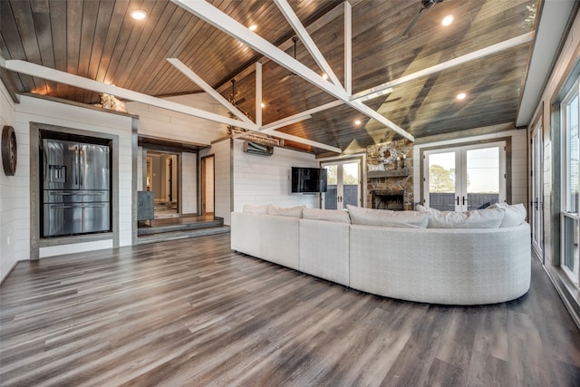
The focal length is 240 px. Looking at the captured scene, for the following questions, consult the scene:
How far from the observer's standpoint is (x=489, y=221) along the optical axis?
2238 mm

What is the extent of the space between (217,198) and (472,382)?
6400 mm

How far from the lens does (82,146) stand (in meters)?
4.10

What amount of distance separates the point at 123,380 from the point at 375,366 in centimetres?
148

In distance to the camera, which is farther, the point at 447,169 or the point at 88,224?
the point at 447,169

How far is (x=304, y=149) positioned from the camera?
8.50 meters

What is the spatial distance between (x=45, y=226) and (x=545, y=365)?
6056mm

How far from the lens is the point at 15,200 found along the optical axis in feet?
11.3

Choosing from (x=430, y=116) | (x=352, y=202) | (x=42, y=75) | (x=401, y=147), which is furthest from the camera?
(x=352, y=202)

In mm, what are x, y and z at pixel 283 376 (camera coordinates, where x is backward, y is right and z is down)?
(-1379, -40, 1068)

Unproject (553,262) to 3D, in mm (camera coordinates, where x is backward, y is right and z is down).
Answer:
(-2863, 3190, 835)

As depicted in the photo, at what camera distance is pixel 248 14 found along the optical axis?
347cm

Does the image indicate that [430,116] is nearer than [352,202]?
Yes

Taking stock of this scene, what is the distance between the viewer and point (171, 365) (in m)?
1.46

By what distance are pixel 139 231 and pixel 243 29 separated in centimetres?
471

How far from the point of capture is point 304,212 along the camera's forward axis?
3148 millimetres

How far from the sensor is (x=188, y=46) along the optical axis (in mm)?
3893

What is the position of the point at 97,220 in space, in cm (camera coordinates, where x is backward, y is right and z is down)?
(-429, -350, 49)

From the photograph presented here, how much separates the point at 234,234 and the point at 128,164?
102 inches

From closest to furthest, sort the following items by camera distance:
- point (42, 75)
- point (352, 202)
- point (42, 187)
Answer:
1. point (42, 75)
2. point (42, 187)
3. point (352, 202)

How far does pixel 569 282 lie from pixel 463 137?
429 cm

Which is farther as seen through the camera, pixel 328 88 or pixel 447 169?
pixel 447 169

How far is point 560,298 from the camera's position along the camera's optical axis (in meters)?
2.35
